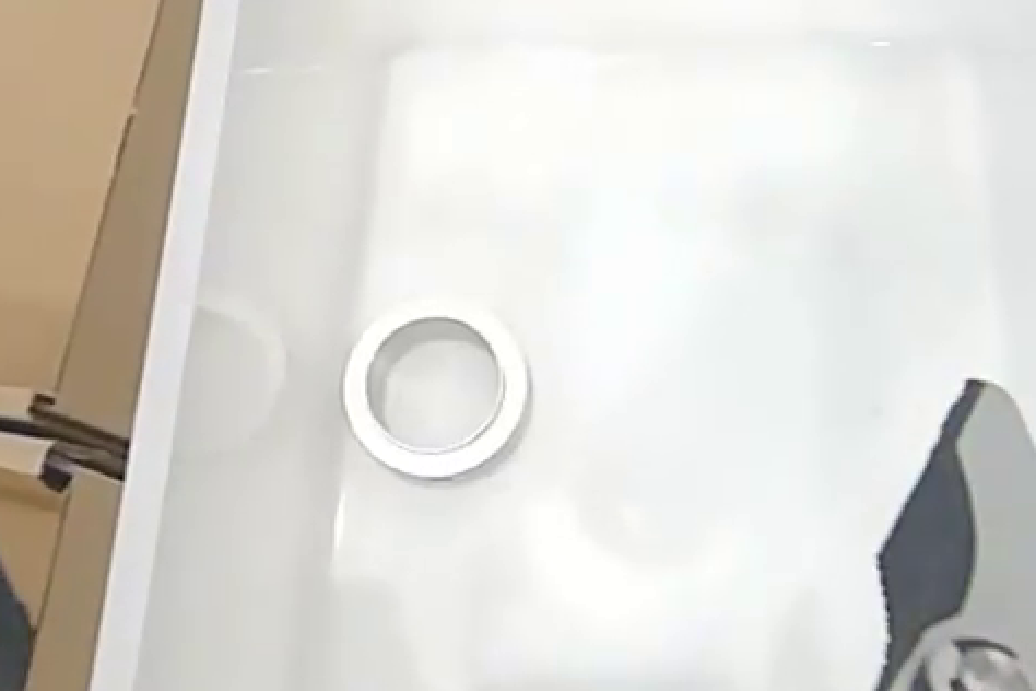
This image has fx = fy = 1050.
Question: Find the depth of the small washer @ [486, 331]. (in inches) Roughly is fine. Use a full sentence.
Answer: The camera is separated from the small washer @ [486, 331] by 11 in.

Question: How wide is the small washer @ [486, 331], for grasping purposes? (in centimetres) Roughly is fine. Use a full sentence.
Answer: A gripper closing on the small washer @ [486, 331] needs an opening of about 5 cm.

